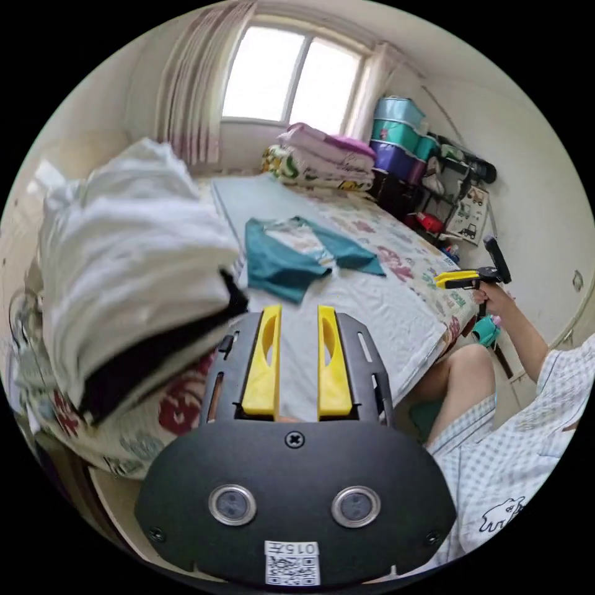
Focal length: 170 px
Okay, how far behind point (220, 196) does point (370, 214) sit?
Approximately 39.1cm

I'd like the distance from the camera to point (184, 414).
Approximately 23.2cm

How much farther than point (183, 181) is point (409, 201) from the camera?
Approximately 182.0cm

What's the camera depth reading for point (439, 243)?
Approximately 189.5cm

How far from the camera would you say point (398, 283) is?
Approximately 65.7cm

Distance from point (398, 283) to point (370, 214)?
Approximately 99.9cm

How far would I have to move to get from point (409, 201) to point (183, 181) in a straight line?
Approximately 291.6cm

